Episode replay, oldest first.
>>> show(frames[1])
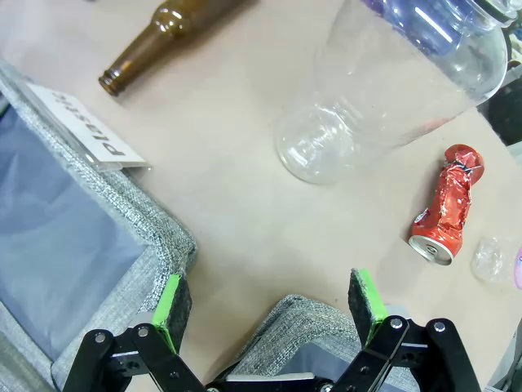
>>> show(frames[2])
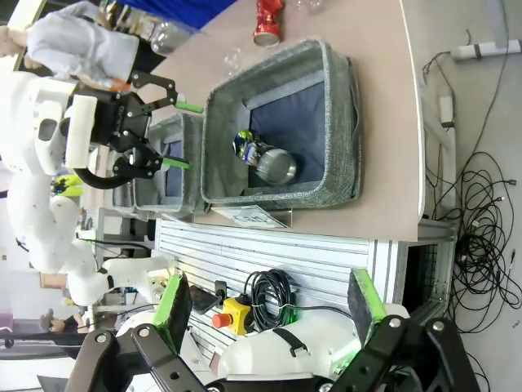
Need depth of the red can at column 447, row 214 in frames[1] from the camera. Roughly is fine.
Looks like 25 cm.
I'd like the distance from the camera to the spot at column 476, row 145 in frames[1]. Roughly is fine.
It's roughly 32 cm from the lens.
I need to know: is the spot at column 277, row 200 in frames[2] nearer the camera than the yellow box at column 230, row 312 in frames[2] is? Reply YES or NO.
YES
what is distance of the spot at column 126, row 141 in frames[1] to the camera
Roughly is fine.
25 cm from the camera.
